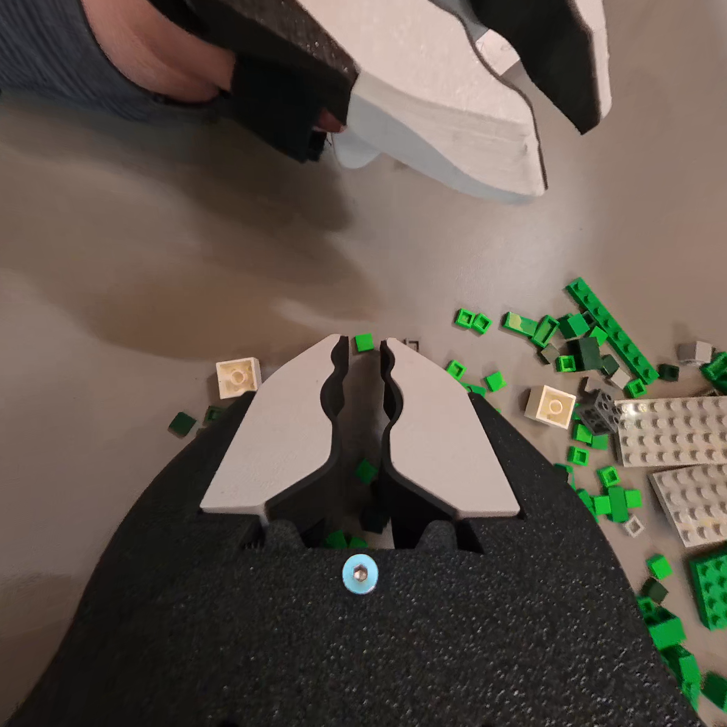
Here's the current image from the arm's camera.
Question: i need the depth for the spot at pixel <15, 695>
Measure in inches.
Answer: 5 in.

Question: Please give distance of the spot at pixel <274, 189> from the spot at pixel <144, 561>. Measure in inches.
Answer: 6 in.

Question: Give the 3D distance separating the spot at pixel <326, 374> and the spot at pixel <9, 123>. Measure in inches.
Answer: 8 in.

